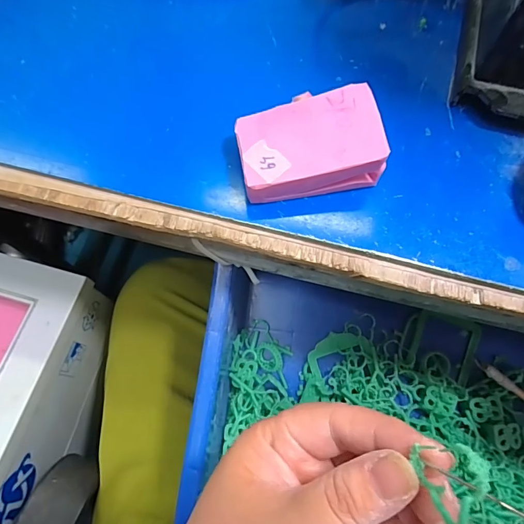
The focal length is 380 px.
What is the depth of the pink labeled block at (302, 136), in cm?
20.2
